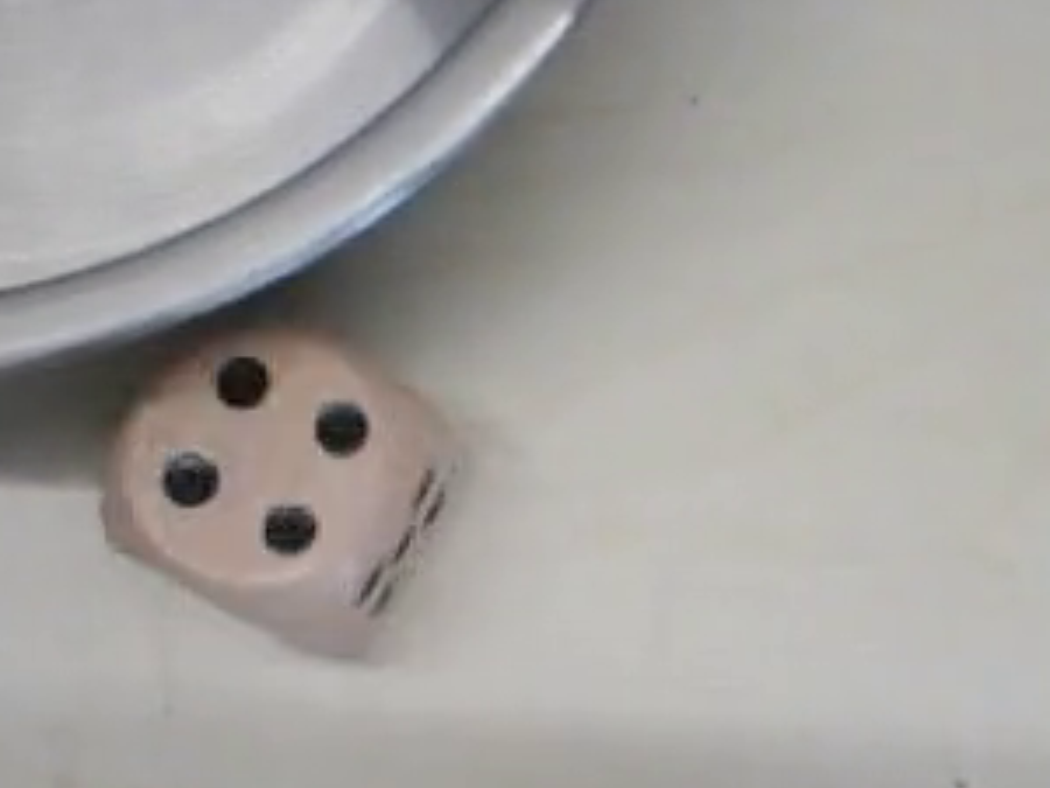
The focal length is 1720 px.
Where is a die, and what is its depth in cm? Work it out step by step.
Location: (278, 471)
Edges: (142, 396), (418, 554)
Apparent size = √((418 - 142)² + (554 - 396)²) = 318 px
Physical size ≈ 3.4 cm
Distance = focal length · physical size / apparent size = 1720 · 3.4 / 318 = 18.4 cm
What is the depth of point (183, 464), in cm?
18.8
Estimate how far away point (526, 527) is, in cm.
21.1
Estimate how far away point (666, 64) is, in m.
0.218
